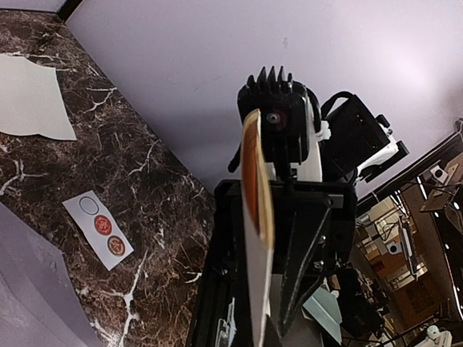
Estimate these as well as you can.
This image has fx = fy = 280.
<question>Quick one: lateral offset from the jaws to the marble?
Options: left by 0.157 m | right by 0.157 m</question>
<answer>left by 0.157 m</answer>
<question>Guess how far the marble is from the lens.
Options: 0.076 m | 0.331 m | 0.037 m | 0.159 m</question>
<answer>0.331 m</answer>
